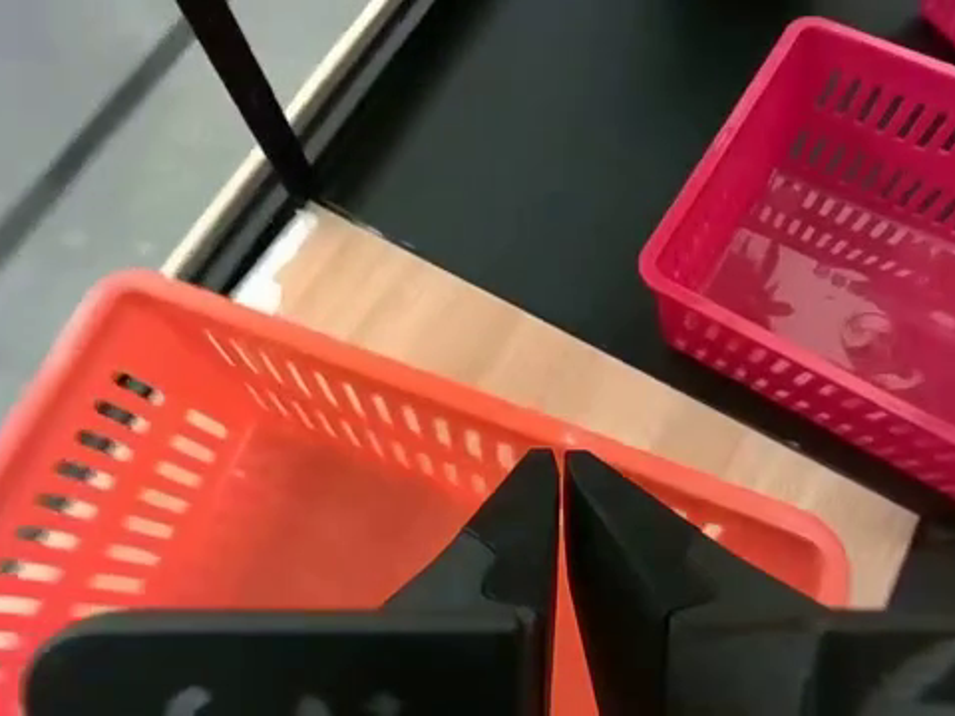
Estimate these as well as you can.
- lateral correction for the red basket at <886, 255>: Right
- Wrist image vertical direction from the gripper's centerline for the red basket at <886, 255>: Up
